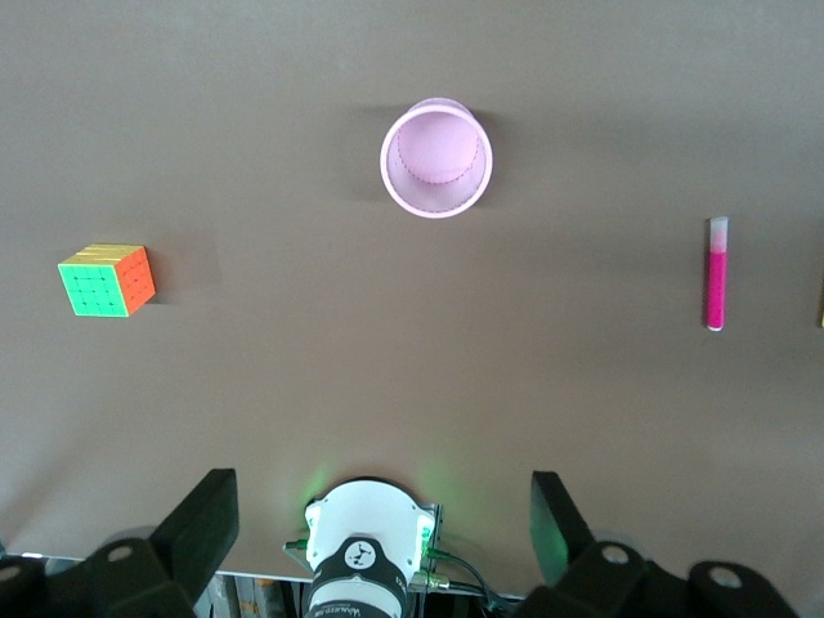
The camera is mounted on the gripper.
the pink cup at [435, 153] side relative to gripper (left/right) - right
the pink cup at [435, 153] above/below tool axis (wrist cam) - 7 inches up
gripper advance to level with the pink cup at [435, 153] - 13 inches
